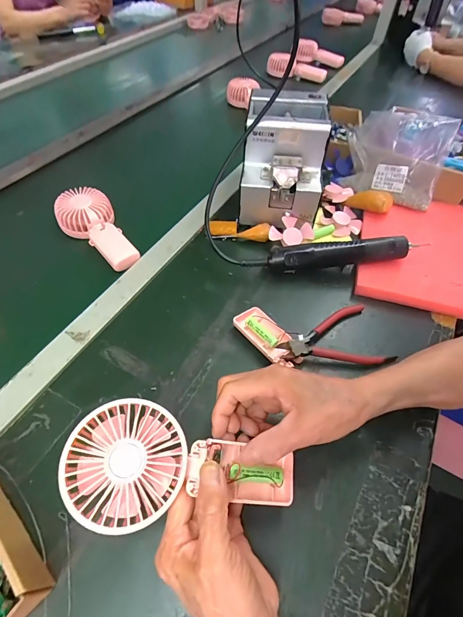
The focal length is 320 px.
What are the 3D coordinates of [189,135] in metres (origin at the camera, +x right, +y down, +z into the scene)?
(-0.146, -0.596, 1.104)

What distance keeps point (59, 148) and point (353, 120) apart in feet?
2.025

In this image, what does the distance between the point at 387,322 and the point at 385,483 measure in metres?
0.204

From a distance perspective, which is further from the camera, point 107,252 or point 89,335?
point 107,252

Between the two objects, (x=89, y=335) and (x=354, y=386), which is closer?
(x=354, y=386)

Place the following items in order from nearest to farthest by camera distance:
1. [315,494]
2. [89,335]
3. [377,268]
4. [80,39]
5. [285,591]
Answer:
1. [285,591]
2. [315,494]
3. [89,335]
4. [377,268]
5. [80,39]

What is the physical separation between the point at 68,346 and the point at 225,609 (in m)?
0.314

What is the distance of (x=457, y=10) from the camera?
0.978 metres

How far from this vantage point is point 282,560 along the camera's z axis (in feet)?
0.914

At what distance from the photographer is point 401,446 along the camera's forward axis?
0.337 meters

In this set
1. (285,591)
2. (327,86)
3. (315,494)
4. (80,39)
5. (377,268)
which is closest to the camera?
(285,591)

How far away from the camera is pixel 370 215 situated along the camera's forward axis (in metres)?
0.534

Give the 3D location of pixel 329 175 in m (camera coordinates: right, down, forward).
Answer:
(0.185, -0.253, 0.609)

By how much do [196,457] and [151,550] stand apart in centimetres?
10.2

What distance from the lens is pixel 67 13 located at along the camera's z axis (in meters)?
1.170

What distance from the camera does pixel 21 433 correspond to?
1.100 feet

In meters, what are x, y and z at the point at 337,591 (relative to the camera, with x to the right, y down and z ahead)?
(0.088, 0.237, 0.268)

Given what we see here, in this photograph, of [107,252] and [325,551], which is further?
[107,252]

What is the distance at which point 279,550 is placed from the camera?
282 mm

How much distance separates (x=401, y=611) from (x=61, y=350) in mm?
421

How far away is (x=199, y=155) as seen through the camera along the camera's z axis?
1155mm

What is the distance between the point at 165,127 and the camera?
1065 millimetres

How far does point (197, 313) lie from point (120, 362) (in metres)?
0.118
